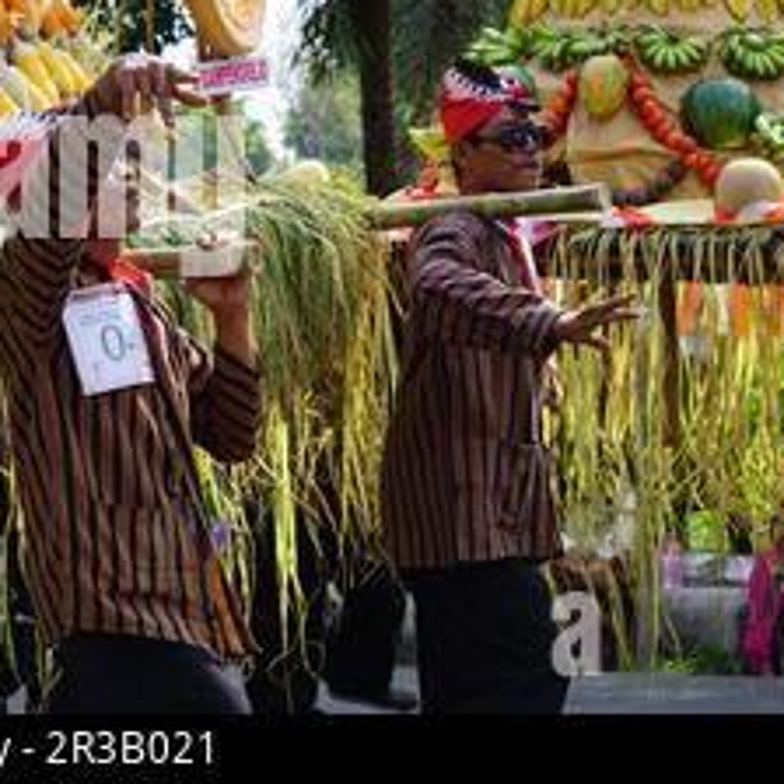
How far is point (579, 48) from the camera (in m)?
6.66
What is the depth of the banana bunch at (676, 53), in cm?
653.5
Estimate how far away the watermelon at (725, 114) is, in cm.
640.2
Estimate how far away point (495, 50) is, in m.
6.88
